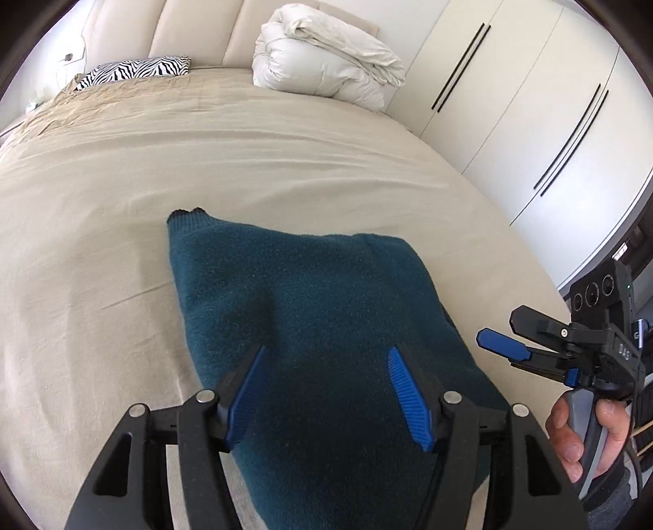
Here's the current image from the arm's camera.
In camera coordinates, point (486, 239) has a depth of 50 centimetres.
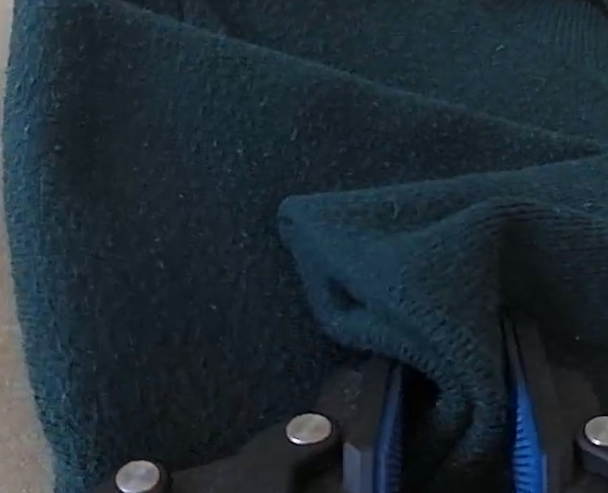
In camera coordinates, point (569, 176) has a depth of 14 centimetres.
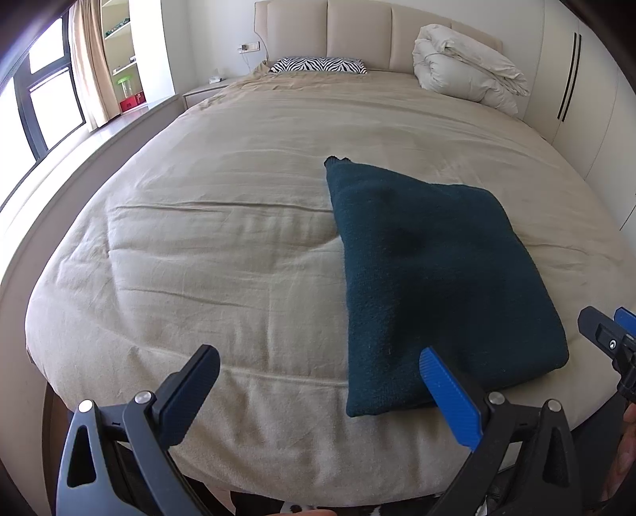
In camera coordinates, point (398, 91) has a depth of 79 centimetres.
